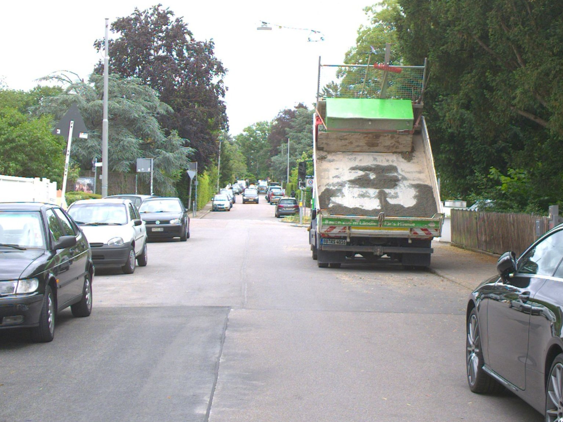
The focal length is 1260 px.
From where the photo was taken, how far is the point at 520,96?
83.0 feet

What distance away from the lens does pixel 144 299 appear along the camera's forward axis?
59.8 ft

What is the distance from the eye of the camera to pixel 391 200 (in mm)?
25706

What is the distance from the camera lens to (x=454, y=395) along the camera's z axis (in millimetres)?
9950

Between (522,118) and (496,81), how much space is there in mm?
1156

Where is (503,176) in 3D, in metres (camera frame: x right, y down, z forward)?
(5.45, -0.83, 30.87)

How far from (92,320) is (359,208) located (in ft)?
35.5

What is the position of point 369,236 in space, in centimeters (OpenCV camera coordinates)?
(174, 49, 2476)

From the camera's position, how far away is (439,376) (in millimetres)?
11001

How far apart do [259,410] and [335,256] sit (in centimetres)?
1671

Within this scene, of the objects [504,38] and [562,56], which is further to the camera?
[504,38]

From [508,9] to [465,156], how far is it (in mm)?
8008

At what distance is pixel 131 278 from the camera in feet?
74.0

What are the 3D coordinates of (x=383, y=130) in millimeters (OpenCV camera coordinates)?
(2180, -1703, 26990)

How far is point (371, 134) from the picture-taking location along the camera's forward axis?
88.6ft

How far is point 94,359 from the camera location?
38.8 feet

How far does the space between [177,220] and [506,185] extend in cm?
1119

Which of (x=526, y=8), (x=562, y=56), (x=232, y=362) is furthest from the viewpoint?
(x=526, y=8)

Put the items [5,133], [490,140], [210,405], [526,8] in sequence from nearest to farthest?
1. [210,405]
2. [526,8]
3. [490,140]
4. [5,133]

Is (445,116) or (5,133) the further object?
(5,133)

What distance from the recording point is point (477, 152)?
109 ft

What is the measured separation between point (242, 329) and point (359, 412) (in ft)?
17.3
